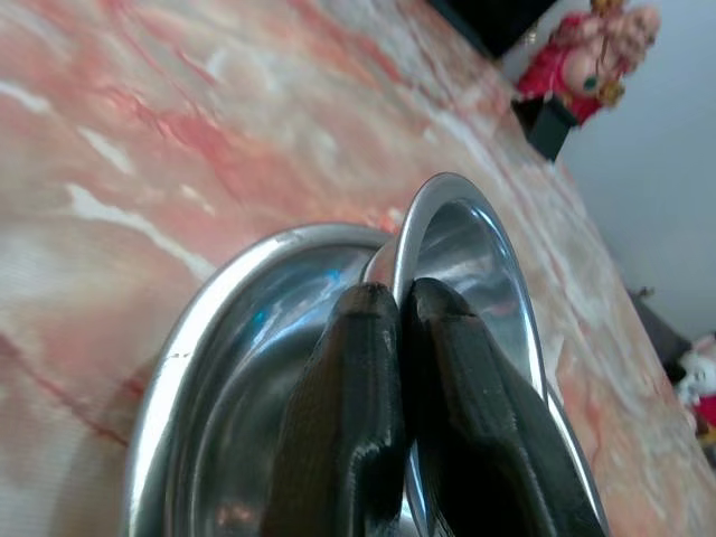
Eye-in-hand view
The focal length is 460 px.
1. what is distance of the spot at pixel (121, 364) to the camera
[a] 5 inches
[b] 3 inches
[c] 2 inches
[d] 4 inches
[a]
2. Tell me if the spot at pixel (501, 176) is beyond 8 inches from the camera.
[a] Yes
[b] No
[a]
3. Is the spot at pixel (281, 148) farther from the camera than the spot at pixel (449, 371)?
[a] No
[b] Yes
[b]
